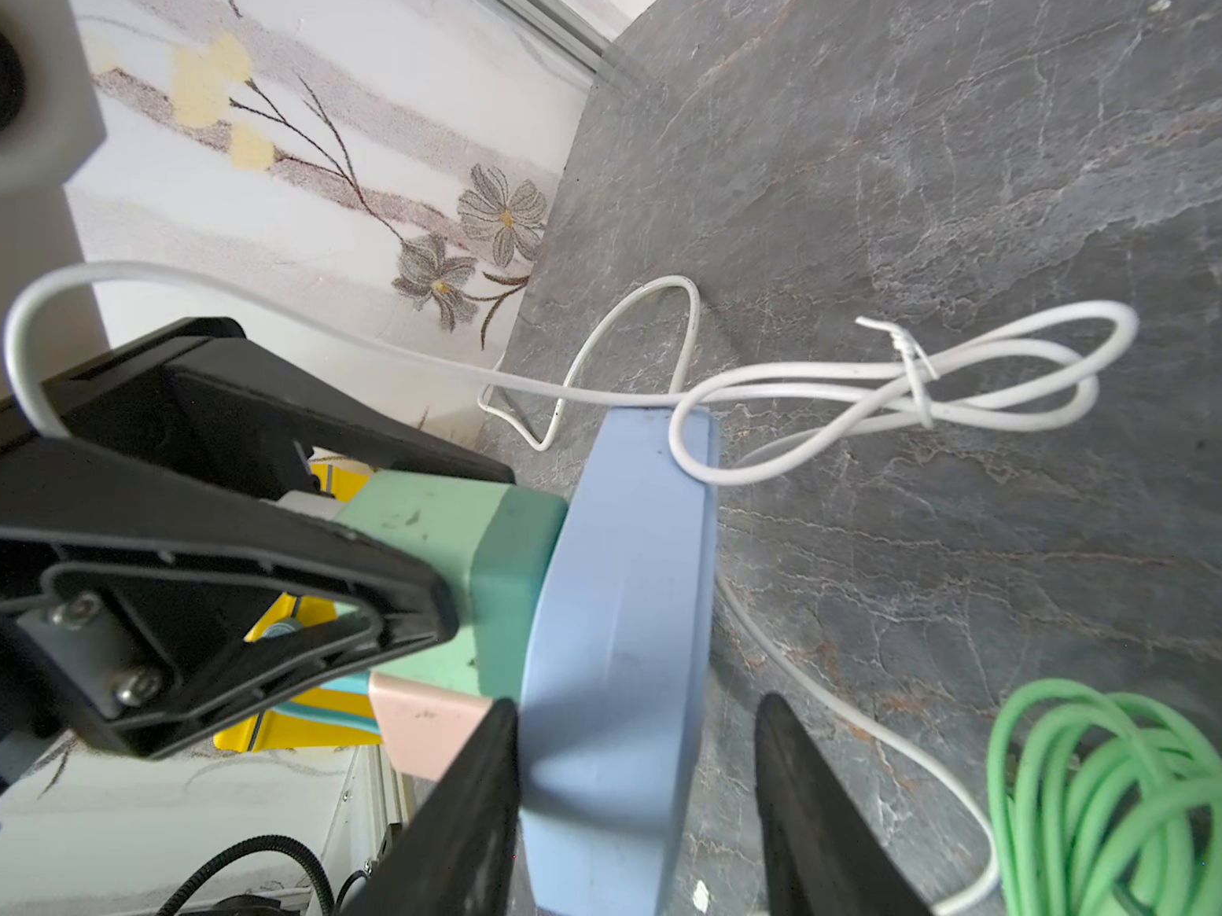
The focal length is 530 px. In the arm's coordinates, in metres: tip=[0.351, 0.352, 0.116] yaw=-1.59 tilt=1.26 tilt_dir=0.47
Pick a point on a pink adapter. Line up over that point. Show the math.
Pink adapter: pixel (427, 725)
Spot straight below the gripper: (938, 749)
Gap right in the image ≈ -0.037 m
Gap up in the image ≈ 0.001 m
Image right, in the arm's axes = (cos(yaw), sin(yaw)) = (cos(-1.59), sin(-1.59)) = (-0.019, -1.000)
Image up, in the arm's axes = (-sin(yaw), cos(yaw)) = (1.000, -0.019)
Move = gap right * image right + gap up * image up = -0.037 * (-0.019, -1.000) + 0.001 * (1.000, -0.019) = (0.002, 0.037) m
Goal = tip + move = (0.351, 0.352) + (0.002, 0.037) = (0.353, 0.389) m
Distance to move = sqrt(0.002^2 + 0.037^2) = 0.037 m
Lined up before the move (within 0.02 m)? 0.037 >= 0.02, so no
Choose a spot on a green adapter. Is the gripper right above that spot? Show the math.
Green adapter: pixel (450, 520)
Spot straight below the gripper: (938, 749)
Gap right in the image ≈ -0.009 m
Gap up in the image ≈ 0.032 m
Image right, in the arm's axes = (cos(yaw), sin(yaw)) = (cos(-1.59), sin(-1.59)) = (-0.019, -1.000)
Image up, in the arm's axes = (-sin(yaw), cos(yaw)) = (1.000, -0.019)
Move = gap right * image right + gap up * image up = -0.009 * (-0.019, -1.000) + 0.032 * (1.000, -0.019) = (0.032, 0.008) m
Goal = tip + move = (0.351, 0.352) + (0.032, 0.008) = (0.383, 0.360) m
Distance to move = sqrt(0.032^2 + 0.008^2) = 0.033 m
Lined up (within 0.02 m)? 0.033 >= 0.02, so no
